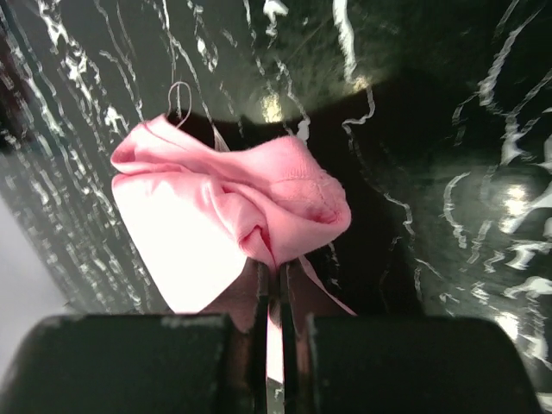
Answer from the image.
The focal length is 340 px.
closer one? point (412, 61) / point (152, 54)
point (412, 61)
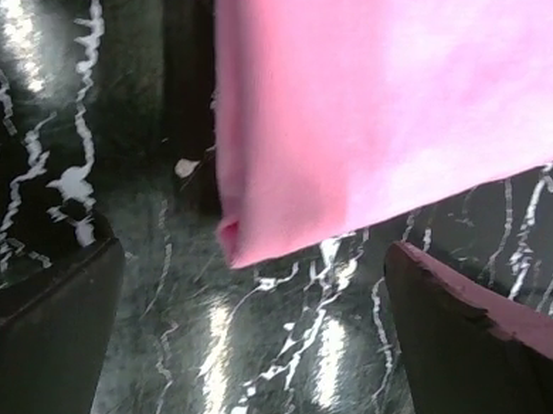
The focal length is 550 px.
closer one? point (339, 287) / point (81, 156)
point (81, 156)
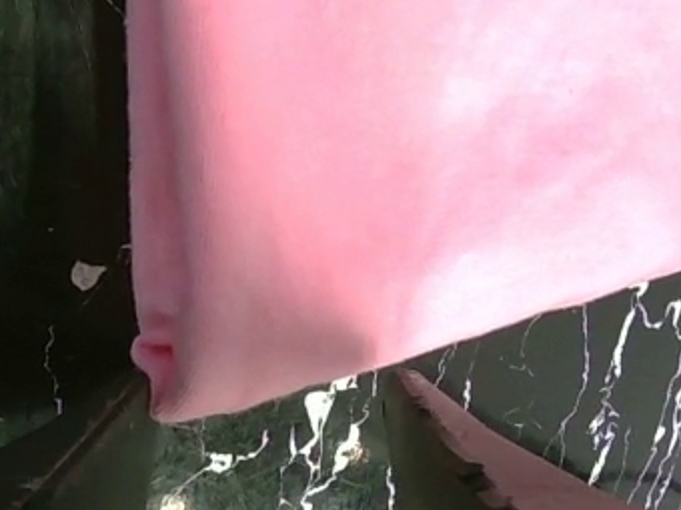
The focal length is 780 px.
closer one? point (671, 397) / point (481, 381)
point (481, 381)
